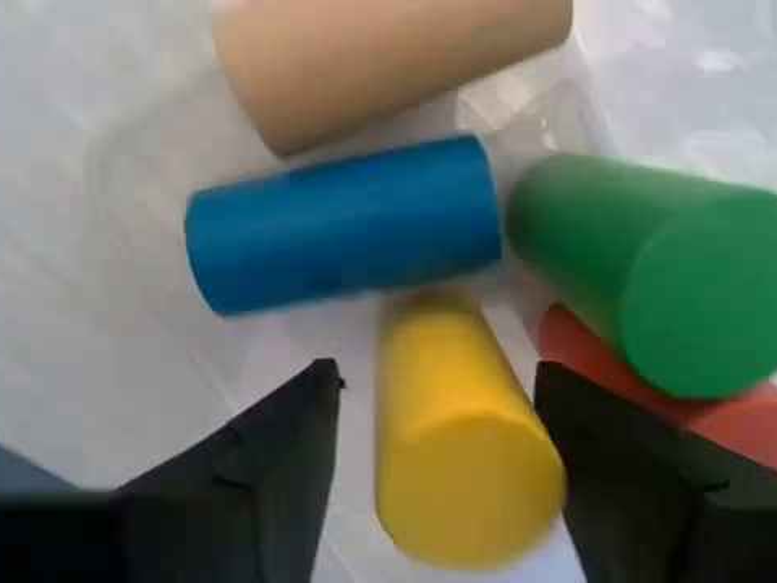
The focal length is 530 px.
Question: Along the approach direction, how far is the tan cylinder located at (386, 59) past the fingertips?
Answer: The tan cylinder located at (386, 59) is 0.7cm ahead.

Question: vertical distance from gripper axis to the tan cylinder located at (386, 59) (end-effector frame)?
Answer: Just 6.1cm up.

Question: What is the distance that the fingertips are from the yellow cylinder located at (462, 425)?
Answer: The yellow cylinder located at (462, 425) is 3.6cm away.

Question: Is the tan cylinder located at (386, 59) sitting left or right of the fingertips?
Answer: For the tan cylinder located at (386, 59), it's left.

